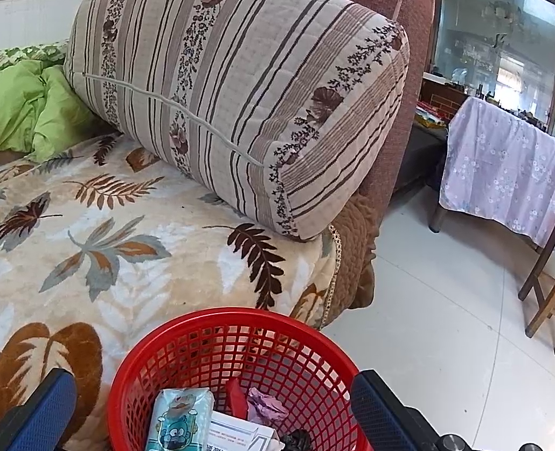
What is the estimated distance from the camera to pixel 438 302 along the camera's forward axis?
114.0 centimetres

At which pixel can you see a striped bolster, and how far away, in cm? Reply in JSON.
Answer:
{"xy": [236, 96], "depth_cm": 40.8}

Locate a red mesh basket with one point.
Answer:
(166, 366)

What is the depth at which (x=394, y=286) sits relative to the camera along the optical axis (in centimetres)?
116.8

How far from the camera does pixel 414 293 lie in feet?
3.790

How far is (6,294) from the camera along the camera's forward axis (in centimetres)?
25.4

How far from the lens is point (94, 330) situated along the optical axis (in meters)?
0.256

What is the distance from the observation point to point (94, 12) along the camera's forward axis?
543 mm

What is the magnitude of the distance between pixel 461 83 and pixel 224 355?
314.1 centimetres

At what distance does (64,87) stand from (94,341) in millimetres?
693

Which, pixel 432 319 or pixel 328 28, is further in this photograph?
pixel 432 319

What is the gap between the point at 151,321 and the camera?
287mm

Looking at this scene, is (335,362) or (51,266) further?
(51,266)

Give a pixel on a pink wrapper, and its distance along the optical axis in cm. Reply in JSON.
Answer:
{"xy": [265, 406], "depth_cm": 31.4}

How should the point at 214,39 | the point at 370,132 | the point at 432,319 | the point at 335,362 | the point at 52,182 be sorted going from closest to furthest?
the point at 335,362 → the point at 370,132 → the point at 214,39 → the point at 52,182 → the point at 432,319

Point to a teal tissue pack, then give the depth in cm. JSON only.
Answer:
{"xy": [179, 428], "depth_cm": 23.0}

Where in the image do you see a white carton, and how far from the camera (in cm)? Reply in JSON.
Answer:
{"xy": [241, 446], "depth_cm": 23.3}

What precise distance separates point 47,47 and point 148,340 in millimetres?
888

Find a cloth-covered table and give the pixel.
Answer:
[527,177]

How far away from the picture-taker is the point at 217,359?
314 millimetres

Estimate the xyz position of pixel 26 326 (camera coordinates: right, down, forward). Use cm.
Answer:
(-22.9, 8.7, 22.9)

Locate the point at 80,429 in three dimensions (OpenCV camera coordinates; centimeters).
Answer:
(-15.9, 16.7, 19.9)

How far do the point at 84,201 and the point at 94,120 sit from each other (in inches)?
15.38
